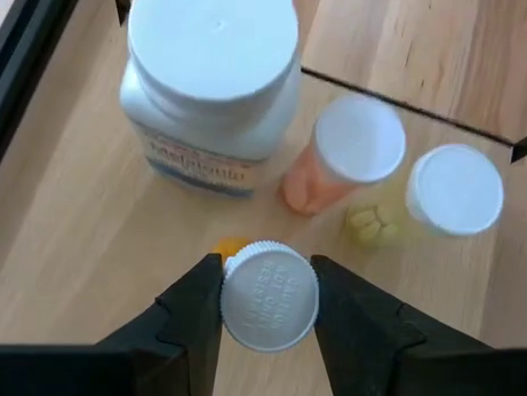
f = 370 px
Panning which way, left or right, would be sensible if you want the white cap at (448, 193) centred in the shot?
right
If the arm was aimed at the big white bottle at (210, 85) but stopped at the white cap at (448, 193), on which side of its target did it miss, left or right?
right
